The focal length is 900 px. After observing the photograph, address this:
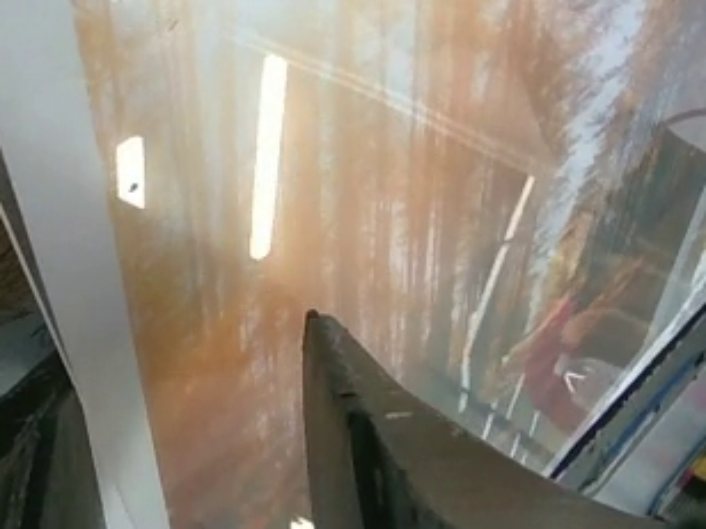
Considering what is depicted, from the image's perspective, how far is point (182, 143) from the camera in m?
0.130

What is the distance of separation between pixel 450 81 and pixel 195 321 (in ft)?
0.238

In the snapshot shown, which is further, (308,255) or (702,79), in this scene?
(702,79)

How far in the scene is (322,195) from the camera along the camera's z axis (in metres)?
0.167

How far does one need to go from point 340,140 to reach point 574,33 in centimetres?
8.5

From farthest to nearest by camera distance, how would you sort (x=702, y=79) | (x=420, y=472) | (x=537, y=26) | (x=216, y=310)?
(x=702, y=79) > (x=537, y=26) > (x=216, y=310) > (x=420, y=472)

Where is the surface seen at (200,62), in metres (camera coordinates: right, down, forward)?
(-0.022, -0.029, 0.125)

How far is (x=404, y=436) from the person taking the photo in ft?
0.313

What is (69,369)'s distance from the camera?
0.115 meters

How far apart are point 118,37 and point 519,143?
133mm

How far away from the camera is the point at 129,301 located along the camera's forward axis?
0.450 feet

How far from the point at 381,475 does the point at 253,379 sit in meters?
0.095

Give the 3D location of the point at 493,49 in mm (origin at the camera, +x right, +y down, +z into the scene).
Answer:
(29, -45, 192)

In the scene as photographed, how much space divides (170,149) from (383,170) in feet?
0.200

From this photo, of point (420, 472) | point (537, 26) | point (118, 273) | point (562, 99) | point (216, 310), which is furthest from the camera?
point (562, 99)

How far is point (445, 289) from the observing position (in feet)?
0.768

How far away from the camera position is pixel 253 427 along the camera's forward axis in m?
0.189

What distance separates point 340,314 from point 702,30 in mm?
172

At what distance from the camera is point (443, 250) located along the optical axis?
221mm

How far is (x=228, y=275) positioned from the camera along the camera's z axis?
0.155 metres

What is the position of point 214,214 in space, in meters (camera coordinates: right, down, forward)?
(-0.023, -0.008, 0.144)

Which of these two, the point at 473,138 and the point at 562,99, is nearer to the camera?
the point at 473,138

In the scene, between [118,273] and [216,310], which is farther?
[216,310]
